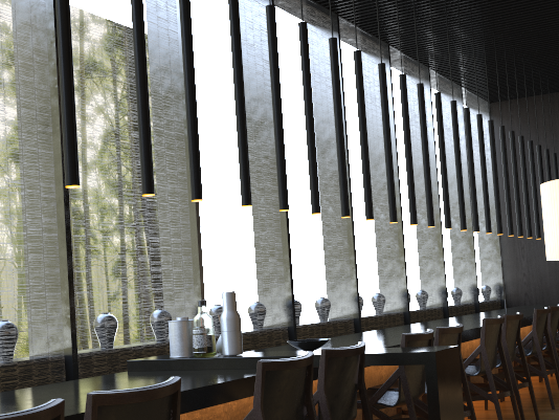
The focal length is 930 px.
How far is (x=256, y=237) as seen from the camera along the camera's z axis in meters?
8.36

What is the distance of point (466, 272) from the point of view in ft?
43.6

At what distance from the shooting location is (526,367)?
7.15m

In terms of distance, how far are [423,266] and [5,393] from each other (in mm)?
8065

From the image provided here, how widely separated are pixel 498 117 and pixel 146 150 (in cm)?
1152

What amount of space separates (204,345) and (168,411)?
6.68 feet

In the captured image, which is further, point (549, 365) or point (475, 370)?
point (549, 365)

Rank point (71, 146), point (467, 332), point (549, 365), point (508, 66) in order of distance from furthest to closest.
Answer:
point (508, 66), point (549, 365), point (467, 332), point (71, 146)

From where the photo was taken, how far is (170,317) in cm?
662

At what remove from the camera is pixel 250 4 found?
28.0 ft

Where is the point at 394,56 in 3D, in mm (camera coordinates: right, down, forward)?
(1390, -1869, 11445)

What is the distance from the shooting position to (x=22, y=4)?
580 centimetres

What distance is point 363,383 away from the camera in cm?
437

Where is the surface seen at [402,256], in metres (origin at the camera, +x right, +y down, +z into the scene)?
(1.43, 0.54, 10.88)

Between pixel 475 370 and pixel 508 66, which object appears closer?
pixel 475 370

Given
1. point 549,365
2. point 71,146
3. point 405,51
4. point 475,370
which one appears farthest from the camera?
point 405,51

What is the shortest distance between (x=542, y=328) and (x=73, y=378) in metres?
4.23

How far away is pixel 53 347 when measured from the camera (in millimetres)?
5441

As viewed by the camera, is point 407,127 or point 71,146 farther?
point 407,127

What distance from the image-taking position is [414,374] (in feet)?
16.5

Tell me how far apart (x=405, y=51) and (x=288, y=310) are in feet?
15.1

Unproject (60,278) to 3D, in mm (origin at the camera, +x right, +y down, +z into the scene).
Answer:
(-1331, 413, 5558)

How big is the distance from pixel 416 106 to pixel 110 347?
24.4ft
